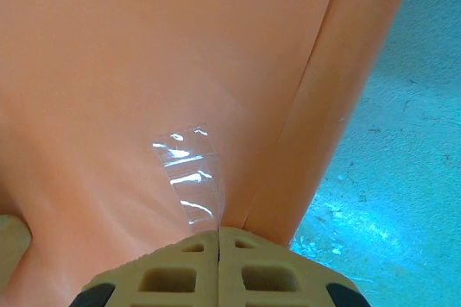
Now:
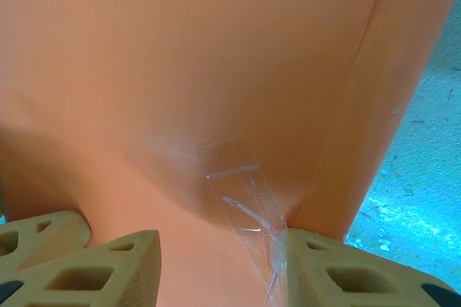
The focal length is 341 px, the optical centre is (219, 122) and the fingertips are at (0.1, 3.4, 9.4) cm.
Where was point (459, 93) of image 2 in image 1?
[413, 105]
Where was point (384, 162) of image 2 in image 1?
[339, 168]
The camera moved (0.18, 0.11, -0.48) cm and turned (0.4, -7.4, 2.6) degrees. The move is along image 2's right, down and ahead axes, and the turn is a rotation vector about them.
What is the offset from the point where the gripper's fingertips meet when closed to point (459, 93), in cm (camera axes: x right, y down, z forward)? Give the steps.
Match in image 1: (413, 105)
Lens distortion: small, but there's too little parallax to triangulate reliably
Depth ~ 11.9 cm
Right of the camera = (x - centre x) * depth / focal length = (459 - 219) * 11.9 / 341 = 8.4 cm
Down from the camera = (y - centre y) * depth / focal length = (93 - 122) * 11.9 / 341 = -1.0 cm
From the fingertips = (right, down, depth) - fingertips = (8.4, -1.0, 11.9) - (0.1, 3.4, 9.4) = (8.3, -4.4, 2.5) cm
Is that point where the fingertips would close? no
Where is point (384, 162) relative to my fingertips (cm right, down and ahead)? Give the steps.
Match in image 1: (339, 168)
Lens distortion: small, but there's too little parallax to triangulate reliably
Depth ~ 14.0 cm
Right of the camera = (x - centre x) * depth / focal length = (384 - 219) * 14.0 / 341 = 6.8 cm
Down from the camera = (y - centre y) * depth / focal length = (162 - 122) * 14.0 / 341 = 1.6 cm
From the fingertips = (right, down, depth) - fingertips = (6.8, 1.6, 14.0) - (0.1, 3.4, 9.4) = (6.7, -1.8, 4.6) cm
Is that point where the fingertips would close? no
